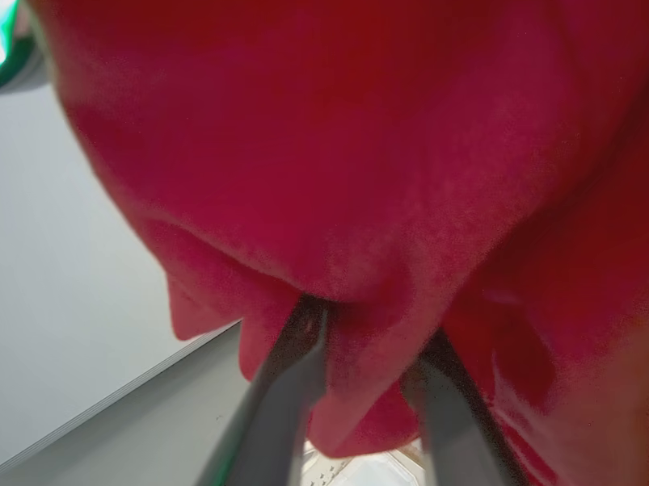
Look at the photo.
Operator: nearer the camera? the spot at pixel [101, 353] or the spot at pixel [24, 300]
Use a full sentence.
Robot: Between the spot at pixel [101, 353] and the spot at pixel [24, 300], the one closer to the camera is the spot at pixel [24, 300].
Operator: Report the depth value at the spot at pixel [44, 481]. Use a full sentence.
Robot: Along the camera's viewing axis, the spot at pixel [44, 481] is 0.541 m out.
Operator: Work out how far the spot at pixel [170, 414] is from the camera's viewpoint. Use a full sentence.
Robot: The depth of the spot at pixel [170, 414] is 0.615 m.
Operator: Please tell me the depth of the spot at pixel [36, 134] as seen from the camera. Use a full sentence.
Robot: The estimated depth of the spot at pixel [36, 134] from the camera is 0.390 m.
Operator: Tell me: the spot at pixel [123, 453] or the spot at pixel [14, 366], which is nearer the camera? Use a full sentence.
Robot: In the comparison between the spot at pixel [123, 453] and the spot at pixel [14, 366], the closer to the camera is the spot at pixel [14, 366].
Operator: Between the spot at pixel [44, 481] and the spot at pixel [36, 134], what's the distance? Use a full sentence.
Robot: The distance from the spot at pixel [44, 481] to the spot at pixel [36, 134] is 0.472 m.
